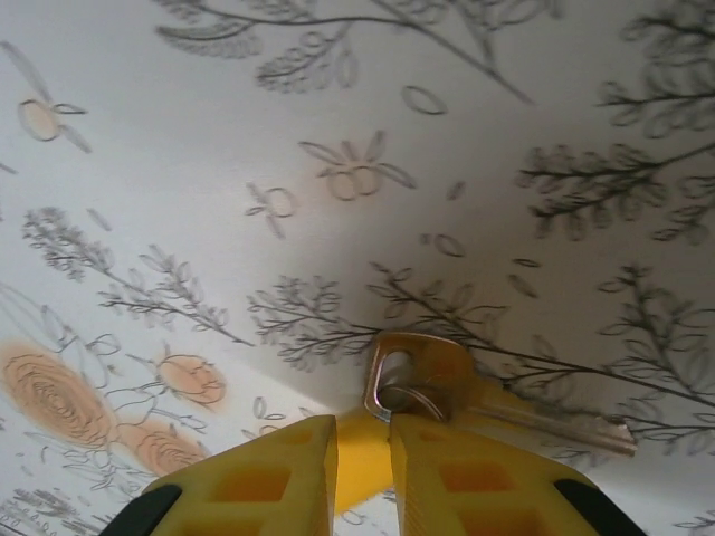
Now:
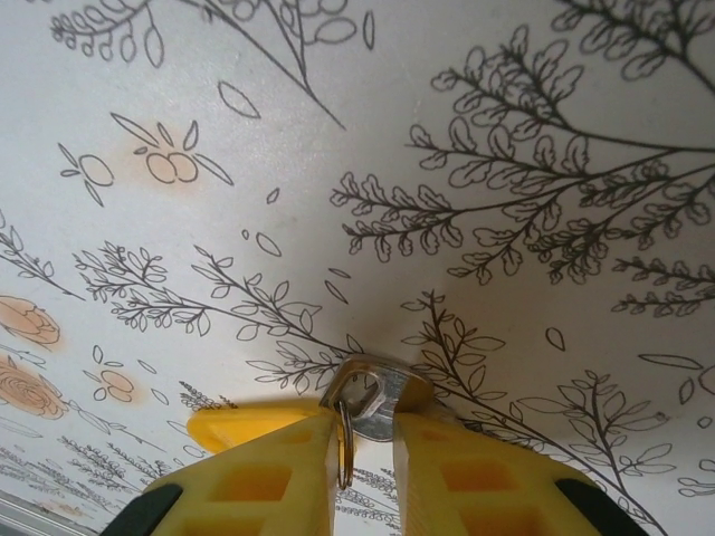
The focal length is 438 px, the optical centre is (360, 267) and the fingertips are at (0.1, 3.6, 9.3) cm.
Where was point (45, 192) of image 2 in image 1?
[229, 236]
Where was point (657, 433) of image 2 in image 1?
out of view
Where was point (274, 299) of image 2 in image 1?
[453, 308]
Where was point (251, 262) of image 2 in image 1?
[430, 270]
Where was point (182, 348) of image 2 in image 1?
[349, 386]
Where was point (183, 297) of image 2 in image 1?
[355, 324]
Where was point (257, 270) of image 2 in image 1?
[436, 278]
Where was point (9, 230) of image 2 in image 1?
[191, 283]
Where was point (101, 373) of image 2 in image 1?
[260, 430]
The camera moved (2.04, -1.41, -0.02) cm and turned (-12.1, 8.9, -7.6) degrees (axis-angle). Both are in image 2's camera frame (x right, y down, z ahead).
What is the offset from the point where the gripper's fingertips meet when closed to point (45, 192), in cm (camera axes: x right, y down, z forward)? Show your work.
In image 1: (229, 236)
Lens distortion: small
With the camera's turn undone = (229, 236) rotated by (12.1, -8.9, 7.6) degrees = (155, 111)
Disparity in x = 155 - 45 = 110 px
Pixels from centre = 155 - 360 = -205 px
Depth = (focal length · move right - pixels from centre · move ahead) / disparity = (438 · 2.04 - (-205) · (-0.02)) / 110 = (893.52 - 4.1) / 110 = 889.42 / 110 = 8.1 cm
Right of the camera = (x - centre x) · depth / focal length = (45 - 360) · 8.1 / 438 = -5.8 cm
Down from the camera = (y - centre y) · depth / focal length = (192 - 267) · 8.1 / 438 = -1.4 cm
From the fingertips = (right, down, depth) - fingertips = (-5.8, -1.4, 8.1) - (0.1, 3.6, 9.3) = (-5.9, -5.0, -1.2) cm
Between the fingers? no
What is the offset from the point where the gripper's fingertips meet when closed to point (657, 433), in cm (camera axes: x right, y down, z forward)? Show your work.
In image 1: out of view, so can't triangulate
Depth ≈ 8.1 cm
Right of the camera = (x - centre x) · depth / focal length = (657 - 360) · 8.1 / 438 = 5.5 cm
Down from the camera = (y - centre y) · depth / focal length = (433 - 267) · 8.1 / 438 = 3.1 cm
From the fingertips = (right, down, depth) - fingertips = (5.5, 3.1, 8.1) - (0.1, 3.6, 9.3) = (5.4, -0.5, -1.2) cm
Between the fingers? no
